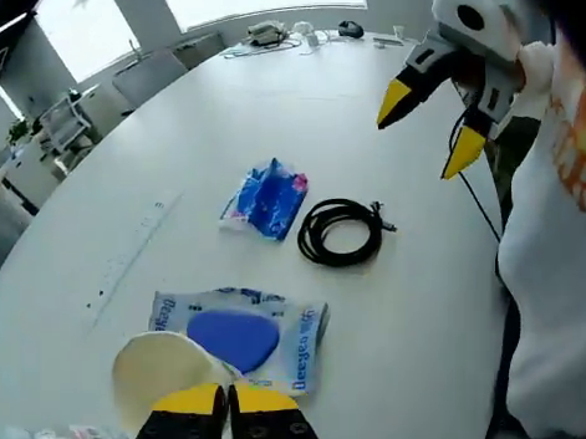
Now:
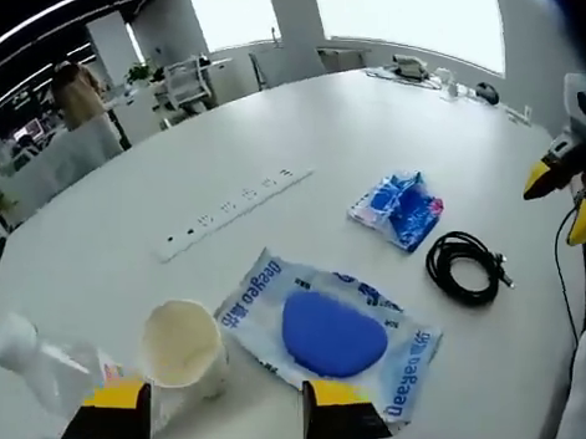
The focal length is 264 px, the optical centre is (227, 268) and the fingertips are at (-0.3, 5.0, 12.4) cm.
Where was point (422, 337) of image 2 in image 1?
[308, 315]
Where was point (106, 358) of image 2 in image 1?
[77, 427]
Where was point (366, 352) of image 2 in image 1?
[262, 345]
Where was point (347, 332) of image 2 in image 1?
[241, 334]
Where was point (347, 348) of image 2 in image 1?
[245, 348]
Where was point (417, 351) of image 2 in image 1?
[306, 329]
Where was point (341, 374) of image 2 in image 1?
[245, 371]
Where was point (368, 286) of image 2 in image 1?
[248, 289]
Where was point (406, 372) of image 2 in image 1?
[300, 351]
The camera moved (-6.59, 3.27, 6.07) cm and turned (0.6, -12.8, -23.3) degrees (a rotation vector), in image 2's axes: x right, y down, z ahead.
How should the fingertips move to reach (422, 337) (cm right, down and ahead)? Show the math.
Match in image 1: (308, 315)
Lens distortion: too large to triangulate
Depth ≈ 19.0 cm
Right of the camera ≈ 18.3 cm
Down from the camera ≈ 6.5 cm
Offset = (right, down, depth) - fingertips = (18.3, 6.5, 19.0) - (-0.3, 5.0, 12.4) = (18.6, 1.5, 6.6) cm
If I closed now, would that point be between the fingertips? no
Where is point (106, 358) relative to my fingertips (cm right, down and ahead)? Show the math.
Match in image 1: (77, 427)
Lens distortion: too large to triangulate
Depth ≈ 16.4 cm
Right of the camera ≈ -8.5 cm
Down from the camera ≈ 6.4 cm
Offset = (right, down, depth) - fingertips = (-8.5, 6.4, 16.4) - (-0.3, 5.0, 12.4) = (-8.2, 1.4, 4.0) cm
If I closed now, would that point be between the fingertips? no
